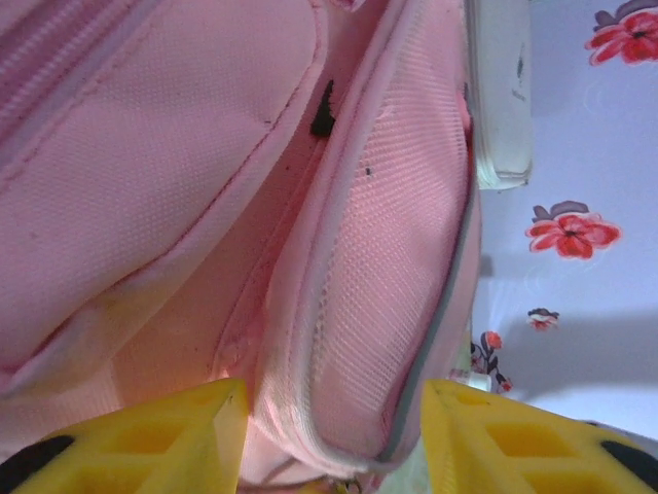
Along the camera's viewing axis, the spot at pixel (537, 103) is 60.8 cm out.
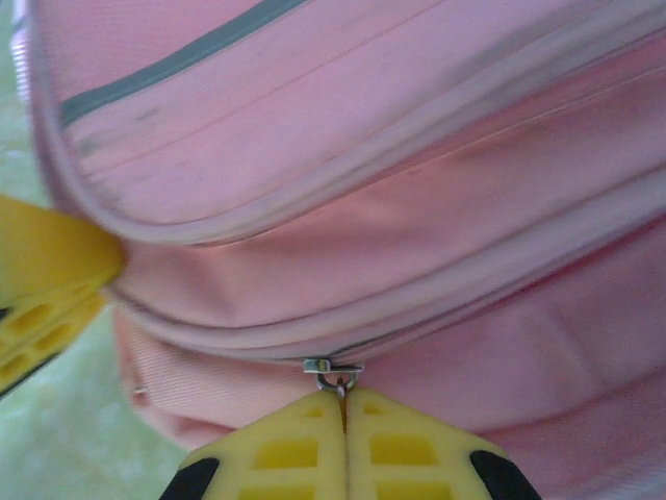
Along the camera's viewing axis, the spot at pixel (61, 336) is 12.1 cm out.
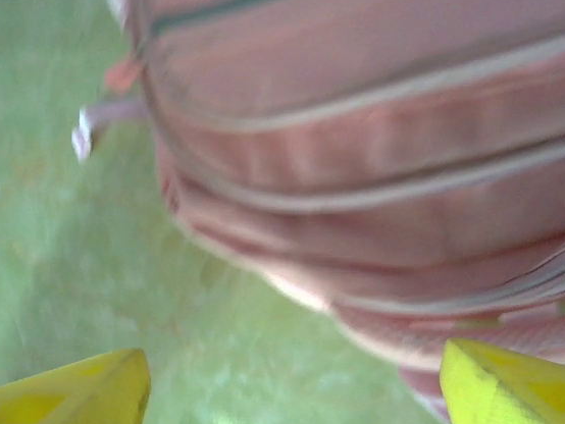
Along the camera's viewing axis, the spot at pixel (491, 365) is 7.5 cm out.
